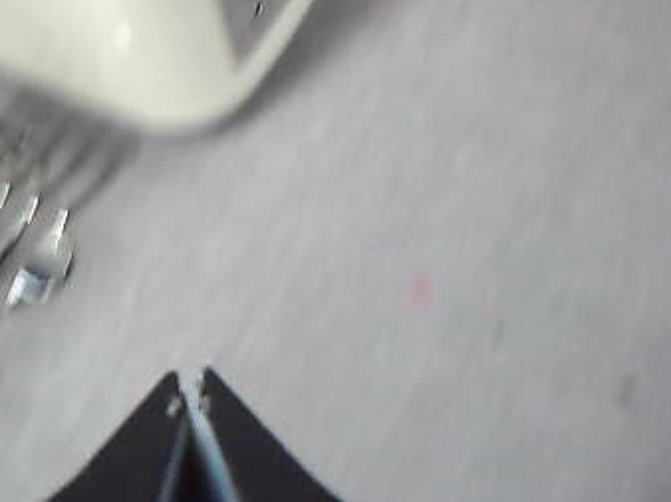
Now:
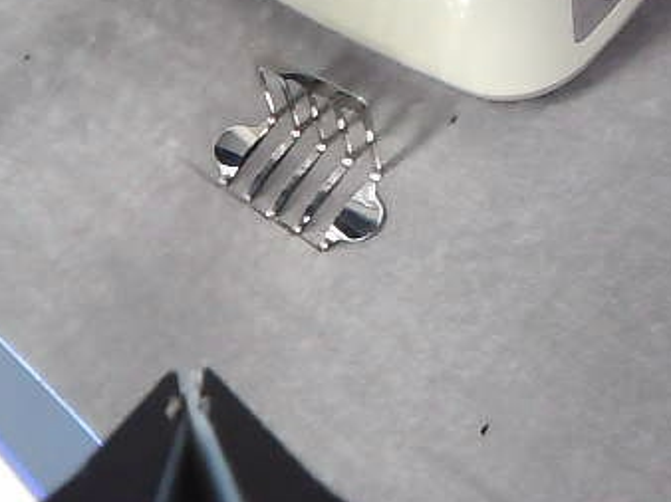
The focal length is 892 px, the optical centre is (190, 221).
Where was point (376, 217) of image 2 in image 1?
[64, 263]
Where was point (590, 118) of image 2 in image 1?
[265, 143]
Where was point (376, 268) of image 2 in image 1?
[66, 319]
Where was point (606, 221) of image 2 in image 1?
[286, 245]
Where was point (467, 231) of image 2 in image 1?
[155, 269]
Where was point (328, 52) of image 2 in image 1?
[6, 92]
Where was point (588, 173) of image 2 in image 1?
[266, 199]
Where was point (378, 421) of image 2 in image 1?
hidden
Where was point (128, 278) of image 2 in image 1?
out of view
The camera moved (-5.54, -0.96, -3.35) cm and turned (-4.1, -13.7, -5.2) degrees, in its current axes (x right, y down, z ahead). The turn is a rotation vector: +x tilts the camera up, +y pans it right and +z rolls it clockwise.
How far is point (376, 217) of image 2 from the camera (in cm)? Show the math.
Match in image 1: (64, 263)
Lens distortion: small
Without the rotation = (64, 263) rotated by (4.1, 13.7, 5.2) degrees = (278, 197)
Parallax in x = 278 - 376 = -98 px
Pixels from centre = 278 - 190 = 88 px
Depth = (focal length · move right - pixels from centre · move ahead) / parallax = (892 · (-5.54) - 88 · (-3.35)) / (-98) = (-4941.68 - (-294.8)) / (-98) = -4646.88 / (-98) = 47.4 cm
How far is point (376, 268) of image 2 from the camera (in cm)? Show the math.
Match in image 1: (66, 319)
Lens distortion: small
Without the rotation = (66, 319) rotated by (4.1, 13.7, 5.2) degrees = (275, 252)
Parallax in x = 275 - 376 = -101 px
Pixels from centre = 275 - 190 = 85 px
Depth = (focal length · move right - pixels from centre · move ahead) / parallax = (892 · (-5.54) - 85 · (-3.35)) / (-101) = (-4941.68 - (-284.75)) / (-101) = -4656.93 / (-101) = 46.1 cm
